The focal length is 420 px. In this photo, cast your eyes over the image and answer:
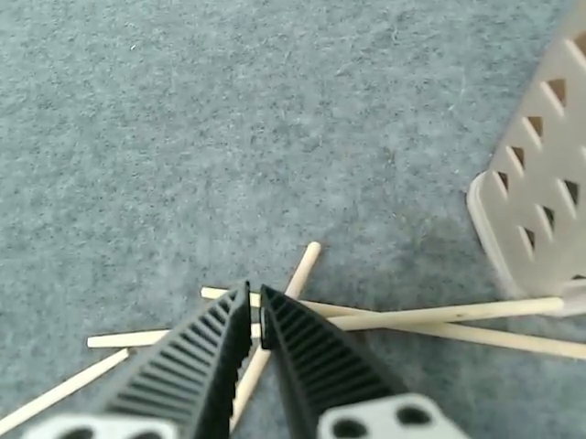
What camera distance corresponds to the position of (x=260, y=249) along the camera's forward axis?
0.184 metres

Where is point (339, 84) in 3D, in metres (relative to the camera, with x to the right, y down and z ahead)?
(0.028, -0.067, 0.213)

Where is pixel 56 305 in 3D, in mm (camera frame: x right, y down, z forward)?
(-99, 39, 181)

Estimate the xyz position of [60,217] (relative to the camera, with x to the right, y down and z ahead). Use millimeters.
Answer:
(-104, 0, 194)

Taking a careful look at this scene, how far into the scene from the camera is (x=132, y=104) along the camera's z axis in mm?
214

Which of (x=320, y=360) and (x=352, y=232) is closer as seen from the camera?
(x=320, y=360)

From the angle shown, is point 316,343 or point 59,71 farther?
point 59,71

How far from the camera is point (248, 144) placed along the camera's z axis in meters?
0.203

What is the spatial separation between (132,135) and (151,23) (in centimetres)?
7.2

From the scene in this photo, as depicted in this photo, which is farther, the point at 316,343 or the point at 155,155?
the point at 155,155

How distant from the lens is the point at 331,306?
0.169 metres

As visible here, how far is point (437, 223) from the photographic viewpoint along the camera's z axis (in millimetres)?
183

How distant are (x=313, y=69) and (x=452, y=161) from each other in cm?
8.4

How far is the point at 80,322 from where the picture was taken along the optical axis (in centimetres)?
17.8

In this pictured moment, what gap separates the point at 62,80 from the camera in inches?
8.72

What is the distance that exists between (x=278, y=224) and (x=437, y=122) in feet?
0.298

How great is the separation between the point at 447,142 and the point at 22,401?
217 mm

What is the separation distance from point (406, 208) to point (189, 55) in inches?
5.48

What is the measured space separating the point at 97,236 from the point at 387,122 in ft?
0.480

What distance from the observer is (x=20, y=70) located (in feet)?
0.739

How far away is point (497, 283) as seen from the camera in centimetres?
17.5
